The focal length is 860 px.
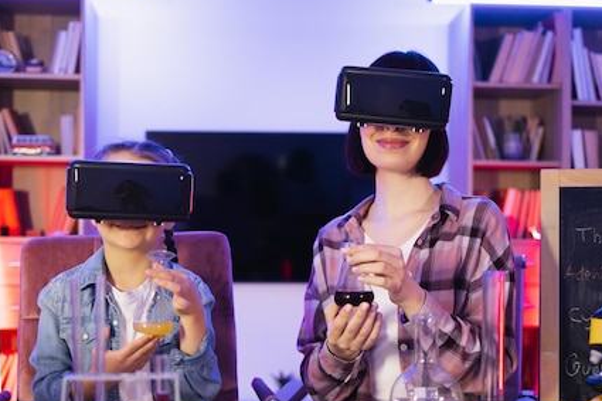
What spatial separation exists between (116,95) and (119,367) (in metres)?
3.26

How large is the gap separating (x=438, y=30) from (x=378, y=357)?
9.98 ft

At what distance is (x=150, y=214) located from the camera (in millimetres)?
1355

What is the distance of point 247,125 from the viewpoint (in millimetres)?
4436

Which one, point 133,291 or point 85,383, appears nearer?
point 85,383

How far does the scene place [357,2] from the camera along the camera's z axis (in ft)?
14.8

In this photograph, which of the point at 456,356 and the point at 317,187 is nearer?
the point at 456,356

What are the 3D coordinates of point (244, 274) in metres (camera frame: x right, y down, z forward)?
(-0.29, 0.37, 4.37)

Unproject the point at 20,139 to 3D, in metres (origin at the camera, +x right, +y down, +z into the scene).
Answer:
(-1.32, -0.29, 4.09)

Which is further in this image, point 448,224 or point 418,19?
point 418,19

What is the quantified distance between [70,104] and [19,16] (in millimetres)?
507

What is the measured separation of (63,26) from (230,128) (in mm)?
985

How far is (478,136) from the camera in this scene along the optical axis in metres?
4.26

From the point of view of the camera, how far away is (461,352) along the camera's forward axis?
1648mm

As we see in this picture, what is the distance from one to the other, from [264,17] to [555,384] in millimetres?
3079

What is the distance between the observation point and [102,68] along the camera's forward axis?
442cm

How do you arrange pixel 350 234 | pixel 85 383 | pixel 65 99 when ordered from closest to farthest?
pixel 85 383, pixel 350 234, pixel 65 99

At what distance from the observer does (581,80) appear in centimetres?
425

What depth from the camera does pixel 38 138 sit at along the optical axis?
4088 mm

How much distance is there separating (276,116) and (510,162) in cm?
119

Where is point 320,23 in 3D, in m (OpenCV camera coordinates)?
(0.10, -0.91, 4.49)

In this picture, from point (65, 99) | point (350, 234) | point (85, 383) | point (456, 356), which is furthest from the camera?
point (65, 99)

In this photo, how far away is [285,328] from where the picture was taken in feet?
14.5
